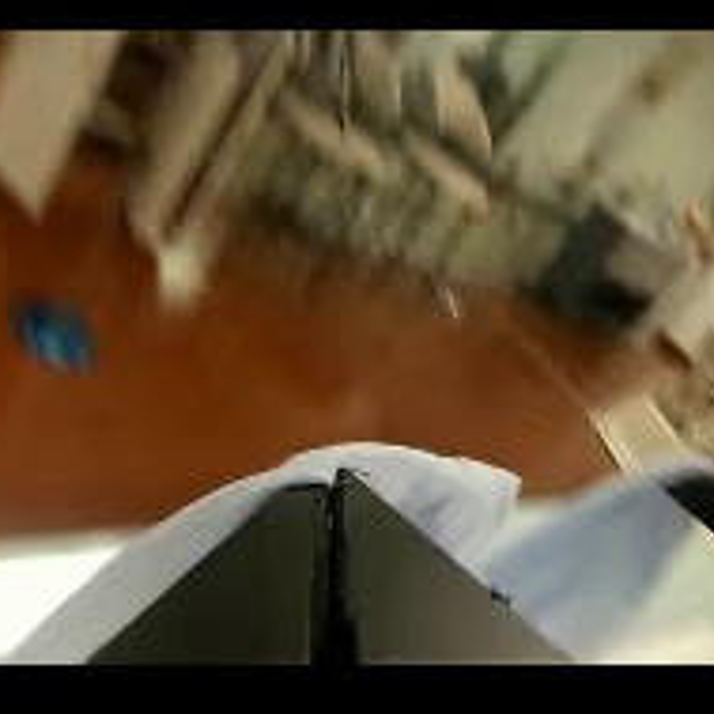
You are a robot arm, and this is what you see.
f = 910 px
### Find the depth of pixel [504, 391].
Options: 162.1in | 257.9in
162.1in

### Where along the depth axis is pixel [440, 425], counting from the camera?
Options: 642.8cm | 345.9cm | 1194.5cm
345.9cm

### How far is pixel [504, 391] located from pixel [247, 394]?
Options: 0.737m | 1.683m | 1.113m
1.683m

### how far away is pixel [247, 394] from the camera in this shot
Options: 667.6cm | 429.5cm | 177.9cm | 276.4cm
276.4cm

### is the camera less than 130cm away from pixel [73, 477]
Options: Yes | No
No

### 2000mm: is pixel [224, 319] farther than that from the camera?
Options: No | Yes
Yes

